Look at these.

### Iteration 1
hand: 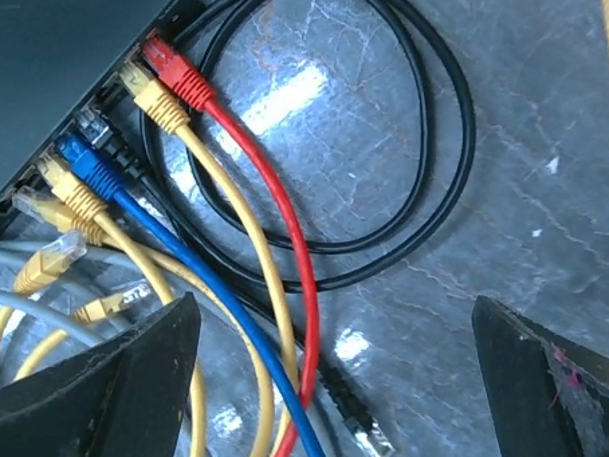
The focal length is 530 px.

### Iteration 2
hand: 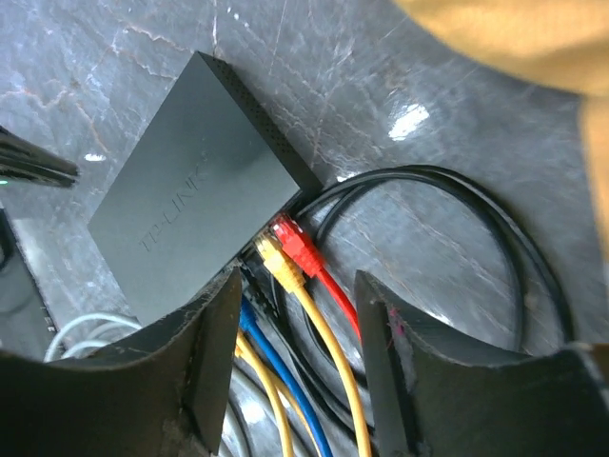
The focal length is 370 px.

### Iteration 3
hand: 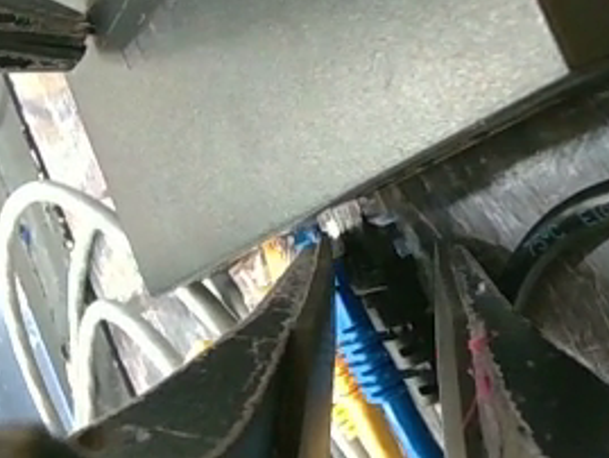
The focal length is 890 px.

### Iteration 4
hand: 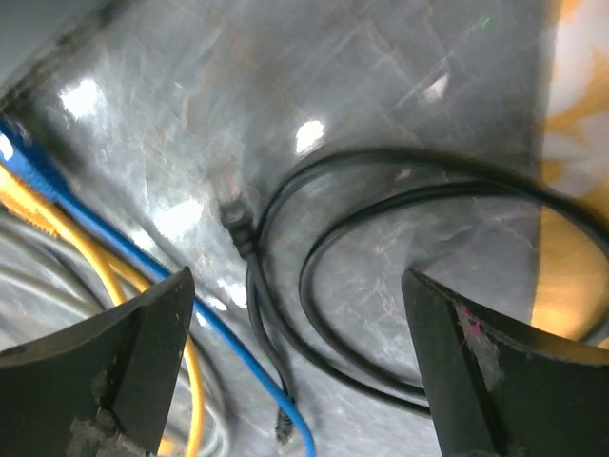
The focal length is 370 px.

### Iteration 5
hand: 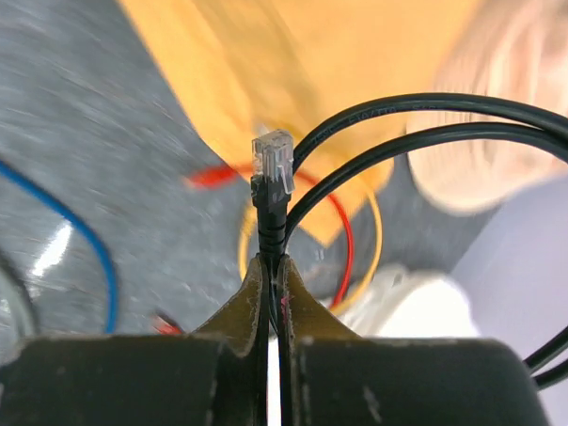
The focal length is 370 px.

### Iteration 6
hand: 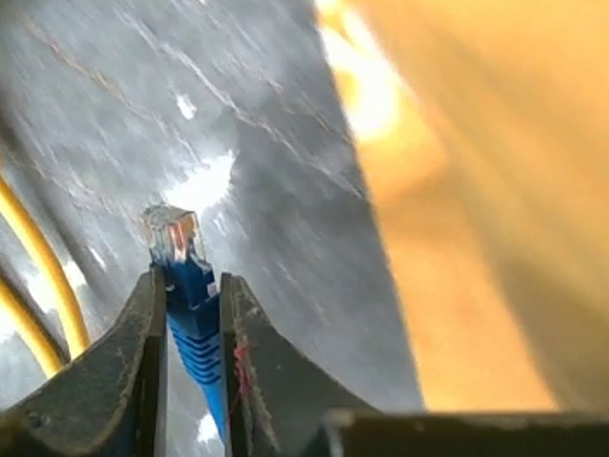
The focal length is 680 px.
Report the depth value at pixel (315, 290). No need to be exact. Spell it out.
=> eighteen centimetres
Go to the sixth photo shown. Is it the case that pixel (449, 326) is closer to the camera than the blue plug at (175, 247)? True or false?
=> false
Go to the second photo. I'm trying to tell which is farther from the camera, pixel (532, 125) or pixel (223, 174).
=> pixel (223, 174)
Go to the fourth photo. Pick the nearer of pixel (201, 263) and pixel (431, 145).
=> pixel (431, 145)
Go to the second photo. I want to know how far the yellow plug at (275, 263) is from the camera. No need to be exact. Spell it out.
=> twenty centimetres
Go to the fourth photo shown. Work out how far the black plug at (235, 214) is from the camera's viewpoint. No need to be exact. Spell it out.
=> fifteen centimetres
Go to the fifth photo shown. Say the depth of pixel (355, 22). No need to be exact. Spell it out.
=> nineteen centimetres
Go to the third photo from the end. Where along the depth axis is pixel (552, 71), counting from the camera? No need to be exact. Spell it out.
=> ten centimetres
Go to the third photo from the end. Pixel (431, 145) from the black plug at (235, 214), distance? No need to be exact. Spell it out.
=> eight centimetres
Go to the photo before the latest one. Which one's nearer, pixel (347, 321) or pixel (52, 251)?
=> pixel (52, 251)
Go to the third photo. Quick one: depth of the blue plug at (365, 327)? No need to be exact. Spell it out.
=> sixteen centimetres
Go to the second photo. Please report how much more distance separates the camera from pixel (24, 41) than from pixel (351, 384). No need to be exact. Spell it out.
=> fifteen centimetres
